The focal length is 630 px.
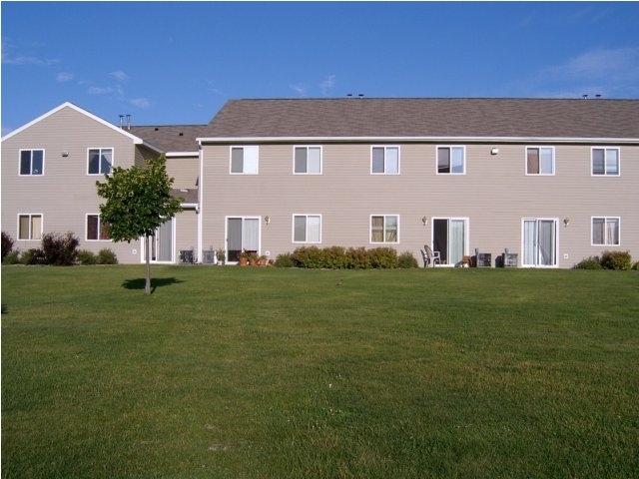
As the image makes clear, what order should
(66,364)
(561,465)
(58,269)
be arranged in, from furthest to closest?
(58,269)
(66,364)
(561,465)

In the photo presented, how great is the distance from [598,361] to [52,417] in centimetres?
633

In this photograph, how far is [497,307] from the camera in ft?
43.1

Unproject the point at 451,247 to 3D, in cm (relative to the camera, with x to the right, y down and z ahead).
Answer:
(563, 36, 2692)

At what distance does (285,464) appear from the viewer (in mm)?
4824

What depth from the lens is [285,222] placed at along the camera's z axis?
89.8 ft

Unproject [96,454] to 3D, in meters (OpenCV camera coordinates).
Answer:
(-1.76, 1.70, 5.00)

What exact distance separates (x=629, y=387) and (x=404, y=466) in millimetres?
3305

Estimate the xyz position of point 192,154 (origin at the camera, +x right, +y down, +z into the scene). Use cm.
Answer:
(-604, -405, 3000)

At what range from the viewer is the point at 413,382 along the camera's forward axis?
7.00 m

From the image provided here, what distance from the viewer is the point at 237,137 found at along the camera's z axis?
2734 centimetres

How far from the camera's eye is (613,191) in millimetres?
26672

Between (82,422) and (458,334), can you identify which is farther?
(458,334)

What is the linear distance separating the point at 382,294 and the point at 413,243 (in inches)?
453

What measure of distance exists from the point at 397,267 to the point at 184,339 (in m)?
17.1

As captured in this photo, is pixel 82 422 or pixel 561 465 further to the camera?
pixel 82 422

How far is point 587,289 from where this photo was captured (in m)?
16.8

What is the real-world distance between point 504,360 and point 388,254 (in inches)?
696

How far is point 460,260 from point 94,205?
16342 millimetres

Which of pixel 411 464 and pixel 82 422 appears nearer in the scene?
pixel 411 464

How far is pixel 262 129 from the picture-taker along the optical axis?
27844 millimetres

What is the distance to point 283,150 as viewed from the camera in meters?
27.5

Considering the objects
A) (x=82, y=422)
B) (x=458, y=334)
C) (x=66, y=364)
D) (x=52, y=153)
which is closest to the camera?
(x=82, y=422)
